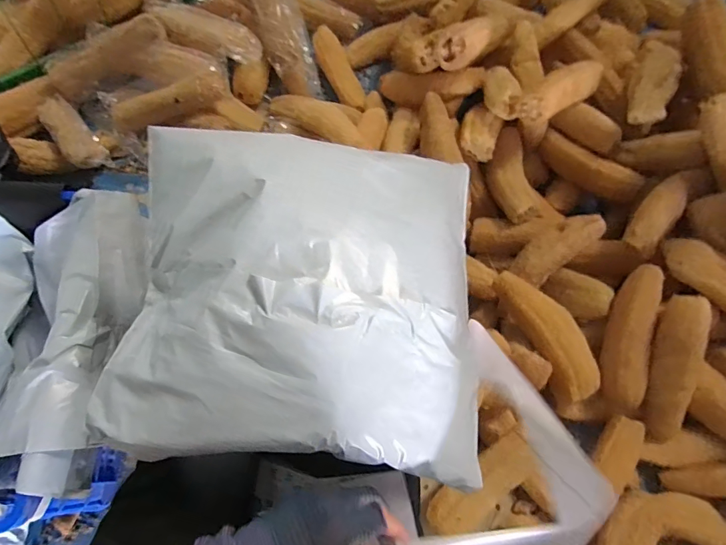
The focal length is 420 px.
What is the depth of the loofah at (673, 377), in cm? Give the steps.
Endpoints: (691, 295), (658, 442)
Real size ≈ 25.0 cm
Size in pixels = √((691 - 658)² + (442 - 295)²) = 151 px
Distance = focal length · real size / size in pixels = 420 · 25.0 / 151 = 69.5 cm
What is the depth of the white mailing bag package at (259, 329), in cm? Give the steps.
Endpoints: (90, 399), (477, 396)
Real size ≈ 31.4 cm
Size in pixels = √((477 - 90)² + (399 - 396)²) = 387 px
Distance = focal length · real size / size in pixels = 420 · 31.4 / 387 = 34.1 cm
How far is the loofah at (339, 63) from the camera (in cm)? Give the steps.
Endpoints: (319, 27), (360, 110)
Real size ≈ 22.8 cm
Size in pixels = √((360 - 319)² + (110 - 27)²) = 93 px
Distance = focal length · real size / size in pixels = 420 · 22.8 / 93 = 103.0 cm
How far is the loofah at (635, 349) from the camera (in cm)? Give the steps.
Endpoints: (642, 264), (615, 415)
Real size ≈ 26.0 cm
Size in pixels = √((642 - 615)² + (415 - 264)²) = 153 px
Distance = focal length · real size / size in pixels = 420 · 26.0 / 153 = 71.4 cm
